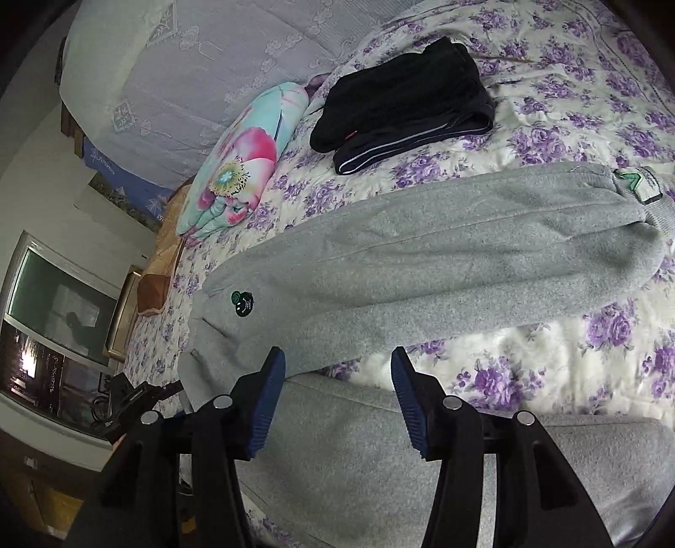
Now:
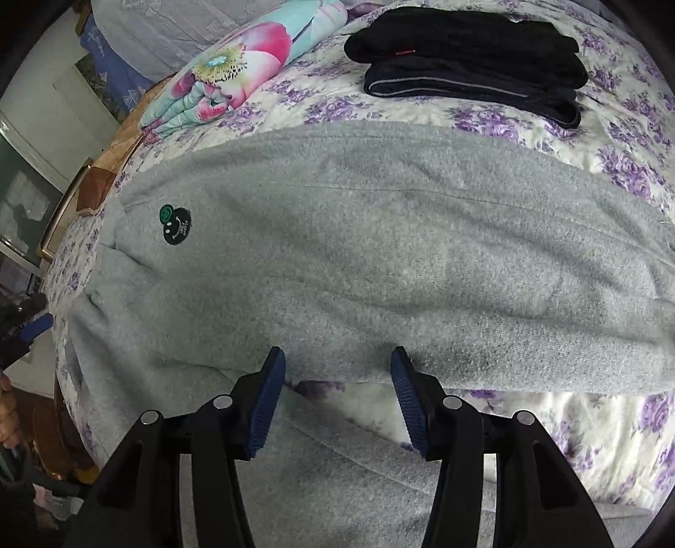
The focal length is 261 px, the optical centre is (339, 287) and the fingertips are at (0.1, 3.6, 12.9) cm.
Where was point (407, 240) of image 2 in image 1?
[370, 279]
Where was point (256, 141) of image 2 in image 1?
[281, 237]
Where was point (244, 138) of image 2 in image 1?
[274, 237]
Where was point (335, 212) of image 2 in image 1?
[333, 275]
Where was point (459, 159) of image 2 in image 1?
[390, 217]
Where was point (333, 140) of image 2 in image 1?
[324, 225]
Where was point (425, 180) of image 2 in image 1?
[377, 238]
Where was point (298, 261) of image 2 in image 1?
[322, 309]
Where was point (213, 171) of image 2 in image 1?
[260, 263]
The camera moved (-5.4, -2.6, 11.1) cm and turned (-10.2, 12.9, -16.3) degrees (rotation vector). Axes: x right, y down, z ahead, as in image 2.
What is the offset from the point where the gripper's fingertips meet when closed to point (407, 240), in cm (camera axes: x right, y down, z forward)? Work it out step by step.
In image 1: (370, 279)
Lens distortion: small
With the camera's turn undone = (370, 279) rotated by (10.2, -12.9, 16.3) degrees = (319, 233)
Shift in x = 319 − 407 = -88 px
Pixels from centre = 319 − 339 = -20 px
Depth = (focal length × move right − pixels from centre × move ahead) / shift = (261 × (-5.4) − (-20) × 11.1) / (-88) = (-1409.4 − (-222)) / (-88) = -1187.4 / (-88) = 13.5 cm
Right of the camera = (x − centre x) × depth / focal length = (407 − 339) × 13.5 / 261 = 3.5 cm
Down from the camera = (y − centre y) × depth / focal length = (240 − 287) × 13.5 / 261 = -2.4 cm
From the fingertips = (right, down, depth) − fingertips = (3.5, -2.4, 13.5) − (0.1, 3.6, 12.9) = (3.4, -6.0, 0.6) cm
Between the fingers? no
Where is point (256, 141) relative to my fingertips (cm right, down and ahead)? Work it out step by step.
In image 1: (281, 237)
Lens distortion: too large to triangulate
Estimated depth ≈ 20.1 cm
Right of the camera ≈ -7.5 cm
Down from the camera ≈ -13.3 cm
From the fingertips = (right, down, depth) − fingertips = (-7.5, -13.3, 20.1) − (0.1, 3.6, 12.9) = (-7.6, -16.9, 7.2) cm
Between the fingers? no
